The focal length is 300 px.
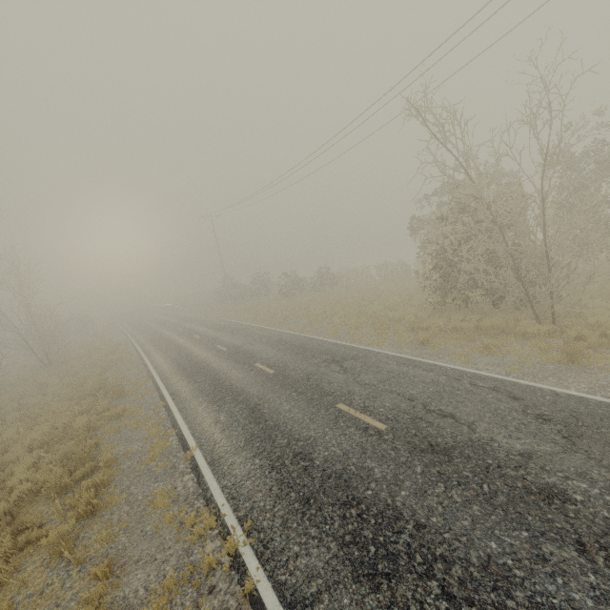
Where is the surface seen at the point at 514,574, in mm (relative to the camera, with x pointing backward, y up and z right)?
(-3709, -3274, 2544)

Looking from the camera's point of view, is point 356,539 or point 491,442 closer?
point 356,539

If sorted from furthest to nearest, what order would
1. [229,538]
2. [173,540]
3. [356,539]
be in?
[173,540], [229,538], [356,539]

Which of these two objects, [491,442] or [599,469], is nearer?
[599,469]

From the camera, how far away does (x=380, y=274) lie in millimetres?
28500

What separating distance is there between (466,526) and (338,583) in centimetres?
198

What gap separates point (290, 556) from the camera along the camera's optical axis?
4680 mm

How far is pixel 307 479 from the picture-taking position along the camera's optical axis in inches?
239

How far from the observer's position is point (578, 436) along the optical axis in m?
5.54

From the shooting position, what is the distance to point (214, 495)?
6383 mm

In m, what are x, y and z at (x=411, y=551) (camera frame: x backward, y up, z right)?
(-4.27, -3.45, 1.49)

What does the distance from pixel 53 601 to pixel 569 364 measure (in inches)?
482

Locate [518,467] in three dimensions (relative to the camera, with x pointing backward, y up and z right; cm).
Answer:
(-515, -274, 361)

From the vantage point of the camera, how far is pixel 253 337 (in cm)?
1828

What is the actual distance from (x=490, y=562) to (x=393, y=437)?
2813mm

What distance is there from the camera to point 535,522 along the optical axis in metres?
4.22

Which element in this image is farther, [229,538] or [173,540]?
[173,540]

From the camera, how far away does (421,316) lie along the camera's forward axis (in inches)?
579

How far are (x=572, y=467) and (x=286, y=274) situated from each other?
28.8 metres

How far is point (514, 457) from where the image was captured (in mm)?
5383

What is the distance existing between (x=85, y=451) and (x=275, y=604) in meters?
7.77

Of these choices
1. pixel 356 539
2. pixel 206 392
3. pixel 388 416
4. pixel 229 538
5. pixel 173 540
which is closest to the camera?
pixel 356 539

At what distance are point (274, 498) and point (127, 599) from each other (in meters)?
2.61
